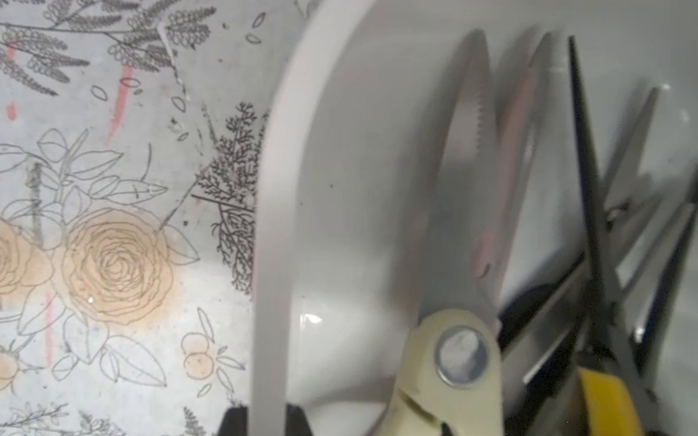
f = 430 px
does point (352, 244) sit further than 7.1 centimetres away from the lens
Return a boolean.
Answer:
True
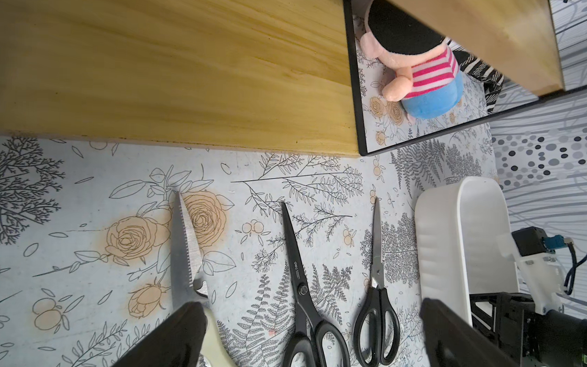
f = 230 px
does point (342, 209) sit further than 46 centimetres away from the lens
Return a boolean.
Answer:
False
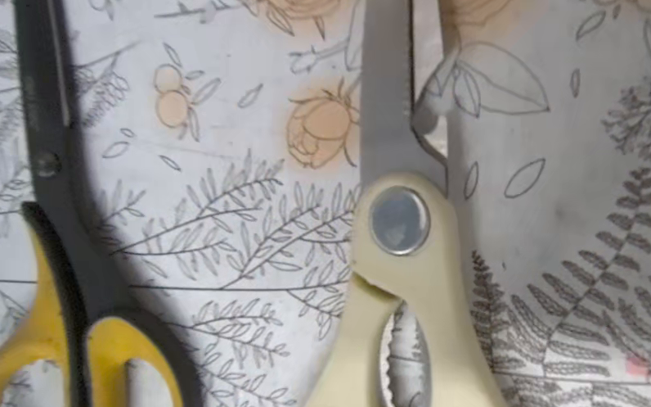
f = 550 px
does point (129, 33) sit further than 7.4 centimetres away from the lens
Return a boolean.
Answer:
True
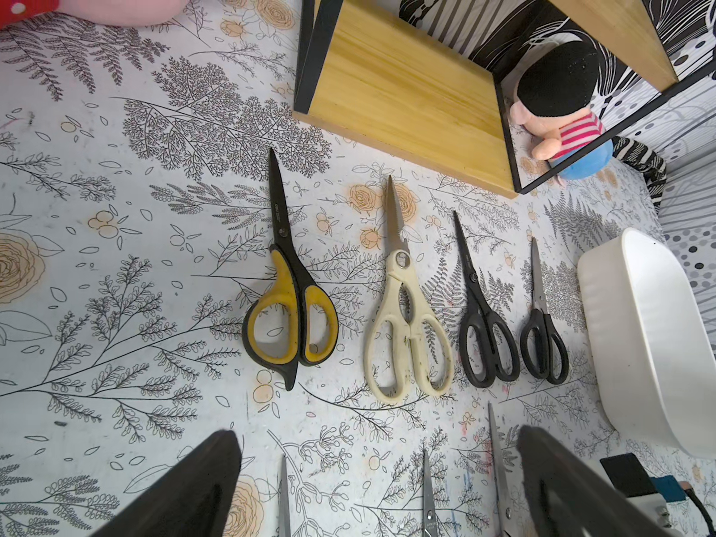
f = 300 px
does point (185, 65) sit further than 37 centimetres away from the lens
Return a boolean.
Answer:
False
